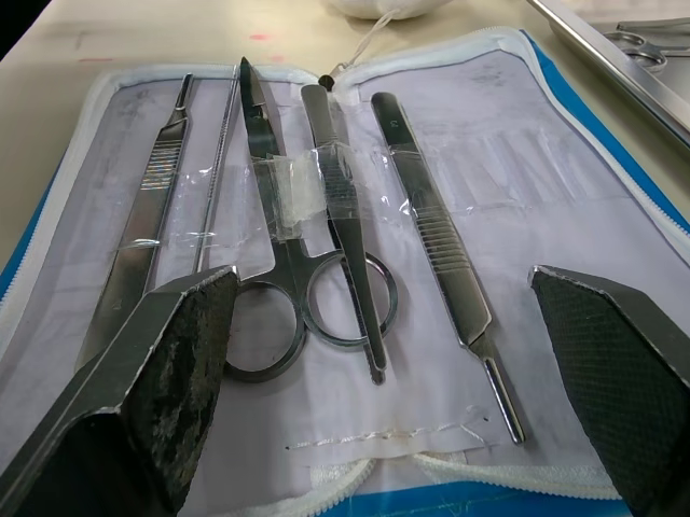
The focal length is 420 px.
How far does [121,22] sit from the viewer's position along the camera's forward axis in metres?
0.236

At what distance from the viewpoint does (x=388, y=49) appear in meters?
0.212

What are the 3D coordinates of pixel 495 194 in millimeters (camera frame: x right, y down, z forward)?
(45, -18, 125)

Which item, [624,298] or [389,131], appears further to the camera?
[389,131]

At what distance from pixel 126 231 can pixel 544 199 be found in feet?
0.392

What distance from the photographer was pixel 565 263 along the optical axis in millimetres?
109

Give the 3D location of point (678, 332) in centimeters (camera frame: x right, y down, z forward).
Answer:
(5.2, 1.2, 6.4)

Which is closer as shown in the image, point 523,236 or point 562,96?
point 523,236

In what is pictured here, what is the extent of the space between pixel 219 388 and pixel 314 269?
0.036m

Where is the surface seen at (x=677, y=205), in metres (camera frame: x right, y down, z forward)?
(0.103, -0.015, 0.128)

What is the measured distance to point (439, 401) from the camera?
0.089 metres

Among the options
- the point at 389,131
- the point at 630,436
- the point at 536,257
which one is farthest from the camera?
the point at 389,131

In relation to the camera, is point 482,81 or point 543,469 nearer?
point 543,469

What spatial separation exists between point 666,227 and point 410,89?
0.327 ft

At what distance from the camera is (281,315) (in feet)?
0.340

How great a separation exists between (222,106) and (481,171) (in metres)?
0.097

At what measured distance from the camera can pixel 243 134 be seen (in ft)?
0.482

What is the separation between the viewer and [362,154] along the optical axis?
0.138 metres

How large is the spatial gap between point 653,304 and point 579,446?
0.103 feet

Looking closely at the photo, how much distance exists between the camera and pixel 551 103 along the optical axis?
0.153 metres

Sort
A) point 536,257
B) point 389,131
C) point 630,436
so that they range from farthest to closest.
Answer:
point 389,131, point 536,257, point 630,436

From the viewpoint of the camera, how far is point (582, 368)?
0.270 ft
